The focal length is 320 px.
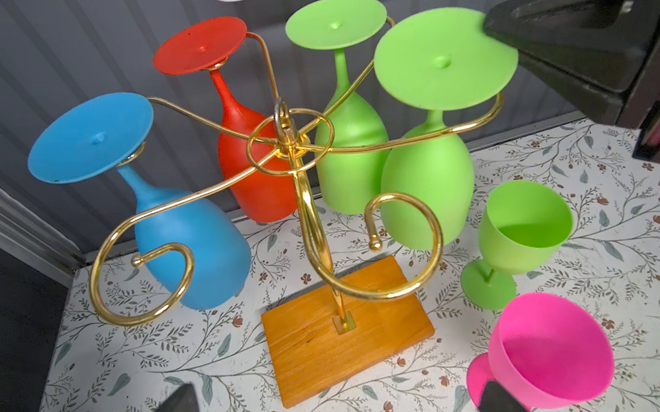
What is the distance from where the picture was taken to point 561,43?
0.489 ft

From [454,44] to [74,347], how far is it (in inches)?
24.53

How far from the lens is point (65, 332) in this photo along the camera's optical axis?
1.669 feet

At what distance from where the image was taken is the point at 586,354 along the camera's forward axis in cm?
27.0

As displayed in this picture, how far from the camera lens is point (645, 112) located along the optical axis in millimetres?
140

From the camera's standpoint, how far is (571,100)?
0.162m

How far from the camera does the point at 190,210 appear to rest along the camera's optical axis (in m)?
0.266

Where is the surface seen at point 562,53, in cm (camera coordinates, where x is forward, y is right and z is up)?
(15.0, 10.9, 6.7)

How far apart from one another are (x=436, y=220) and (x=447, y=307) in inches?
13.44

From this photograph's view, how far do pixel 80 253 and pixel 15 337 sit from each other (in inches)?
6.48

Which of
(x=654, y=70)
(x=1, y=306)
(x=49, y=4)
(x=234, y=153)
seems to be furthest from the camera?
(x=1, y=306)

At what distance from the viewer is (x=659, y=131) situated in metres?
0.149

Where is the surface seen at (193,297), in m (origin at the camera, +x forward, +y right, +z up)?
(0.290, -0.122, -0.077)

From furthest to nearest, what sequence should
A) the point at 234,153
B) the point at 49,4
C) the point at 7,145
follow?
the point at 7,145 > the point at 49,4 > the point at 234,153

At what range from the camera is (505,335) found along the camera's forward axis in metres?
0.328

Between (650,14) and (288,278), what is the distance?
46.7cm

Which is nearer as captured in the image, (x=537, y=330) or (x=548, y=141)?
(x=537, y=330)

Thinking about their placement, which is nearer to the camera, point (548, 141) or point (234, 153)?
point (234, 153)

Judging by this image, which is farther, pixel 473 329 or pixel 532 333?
pixel 473 329

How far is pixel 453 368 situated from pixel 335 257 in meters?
0.224

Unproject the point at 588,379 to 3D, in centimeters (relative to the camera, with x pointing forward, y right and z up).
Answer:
(25.5, 21.4, -13.5)

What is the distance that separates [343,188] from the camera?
32.3cm

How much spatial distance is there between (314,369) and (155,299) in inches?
11.49
